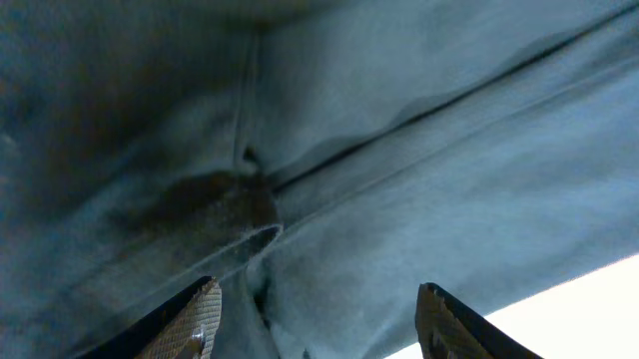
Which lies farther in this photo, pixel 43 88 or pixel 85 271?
pixel 85 271

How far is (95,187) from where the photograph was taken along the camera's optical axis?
0.127 metres

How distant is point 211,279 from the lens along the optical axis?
0.090 metres

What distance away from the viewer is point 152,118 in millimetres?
118

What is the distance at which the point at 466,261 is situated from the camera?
178 mm

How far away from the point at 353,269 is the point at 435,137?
0.256 ft

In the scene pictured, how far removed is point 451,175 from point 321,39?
8.5 cm

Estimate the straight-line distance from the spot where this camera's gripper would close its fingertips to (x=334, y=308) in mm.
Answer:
91

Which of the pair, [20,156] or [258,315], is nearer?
[20,156]

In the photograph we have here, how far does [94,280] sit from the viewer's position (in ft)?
0.470

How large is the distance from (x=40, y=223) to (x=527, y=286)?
9.91 inches

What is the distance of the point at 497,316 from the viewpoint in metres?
0.203

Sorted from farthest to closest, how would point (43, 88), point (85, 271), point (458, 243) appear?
1. point (458, 243)
2. point (85, 271)
3. point (43, 88)

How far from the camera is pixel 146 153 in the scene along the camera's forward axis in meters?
0.124

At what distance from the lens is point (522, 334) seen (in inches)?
8.53

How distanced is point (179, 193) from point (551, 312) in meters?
0.238

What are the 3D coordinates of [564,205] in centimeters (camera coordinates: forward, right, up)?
(17.0, 12.9, -1.4)

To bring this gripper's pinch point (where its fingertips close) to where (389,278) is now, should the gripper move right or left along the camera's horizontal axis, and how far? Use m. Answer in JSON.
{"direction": "right", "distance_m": 0.038}

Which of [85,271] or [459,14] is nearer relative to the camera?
[459,14]

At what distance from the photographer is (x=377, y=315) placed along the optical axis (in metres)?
0.186

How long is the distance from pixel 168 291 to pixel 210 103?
3.47 inches

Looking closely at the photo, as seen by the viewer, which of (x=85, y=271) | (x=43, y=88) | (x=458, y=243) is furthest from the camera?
(x=458, y=243)

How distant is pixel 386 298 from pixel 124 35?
6.70 inches

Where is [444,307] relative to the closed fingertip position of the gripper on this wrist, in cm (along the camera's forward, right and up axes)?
(-1.9, 3.0, 0.4)

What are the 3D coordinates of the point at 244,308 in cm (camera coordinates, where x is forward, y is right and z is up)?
(15.2, -3.6, -6.0)

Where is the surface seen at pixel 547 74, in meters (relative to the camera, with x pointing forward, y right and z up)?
(0.133, 0.094, 0.044)

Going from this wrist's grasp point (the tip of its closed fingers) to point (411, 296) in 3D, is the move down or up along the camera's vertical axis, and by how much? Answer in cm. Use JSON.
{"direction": "down", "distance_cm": 3.2}
